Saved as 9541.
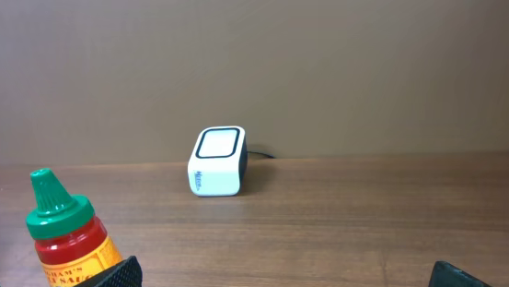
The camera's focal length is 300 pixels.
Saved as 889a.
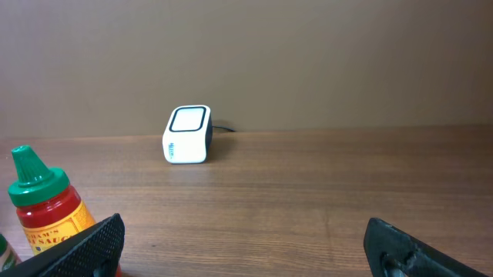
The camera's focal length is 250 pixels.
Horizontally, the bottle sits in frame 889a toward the left.
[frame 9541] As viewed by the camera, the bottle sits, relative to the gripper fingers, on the left.
